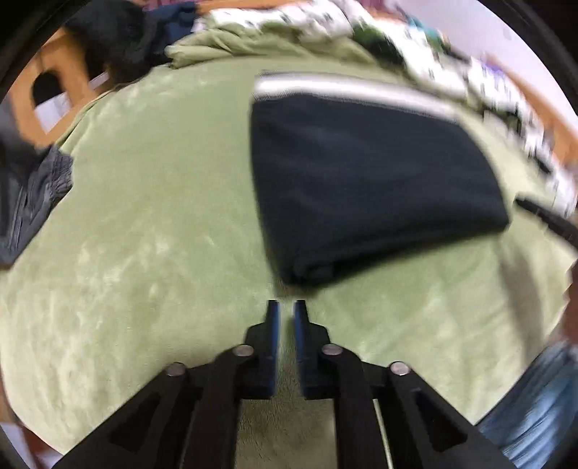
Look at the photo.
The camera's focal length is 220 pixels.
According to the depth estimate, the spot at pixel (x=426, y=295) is 0.151 meters from the camera.
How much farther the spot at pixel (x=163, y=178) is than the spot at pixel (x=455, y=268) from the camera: 0.037 meters.
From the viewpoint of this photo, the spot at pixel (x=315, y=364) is 0.077 meters away.
